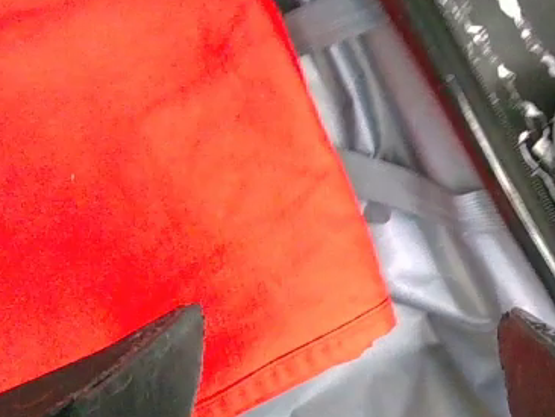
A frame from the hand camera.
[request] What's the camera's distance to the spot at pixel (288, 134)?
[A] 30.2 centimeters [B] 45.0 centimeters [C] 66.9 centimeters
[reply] A
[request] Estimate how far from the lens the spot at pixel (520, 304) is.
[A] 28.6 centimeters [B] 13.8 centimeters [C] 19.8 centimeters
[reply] A
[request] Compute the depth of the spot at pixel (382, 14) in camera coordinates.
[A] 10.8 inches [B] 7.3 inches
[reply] A
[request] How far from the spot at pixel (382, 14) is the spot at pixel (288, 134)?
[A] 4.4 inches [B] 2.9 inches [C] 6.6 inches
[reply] B
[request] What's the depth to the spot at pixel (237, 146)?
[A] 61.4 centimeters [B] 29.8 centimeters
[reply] B
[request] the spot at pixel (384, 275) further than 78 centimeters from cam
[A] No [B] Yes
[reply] A
